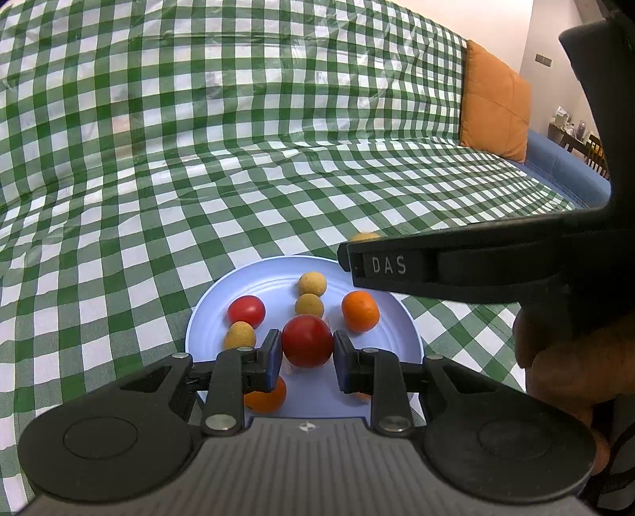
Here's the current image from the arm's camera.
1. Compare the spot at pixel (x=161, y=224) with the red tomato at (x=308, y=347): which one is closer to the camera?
The red tomato at (x=308, y=347).
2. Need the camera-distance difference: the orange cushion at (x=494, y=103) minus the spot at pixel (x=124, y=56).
50.1 cm.
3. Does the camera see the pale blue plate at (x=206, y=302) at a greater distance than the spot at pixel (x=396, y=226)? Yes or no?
No.
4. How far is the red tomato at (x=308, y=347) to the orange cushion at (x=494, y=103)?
118.3 cm.
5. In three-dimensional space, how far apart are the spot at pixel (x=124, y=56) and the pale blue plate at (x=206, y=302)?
45.9 cm.
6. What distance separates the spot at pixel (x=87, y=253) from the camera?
29.0 cm.
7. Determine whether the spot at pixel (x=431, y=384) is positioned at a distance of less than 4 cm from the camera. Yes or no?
No.
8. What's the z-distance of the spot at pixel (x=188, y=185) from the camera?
42.6 cm.
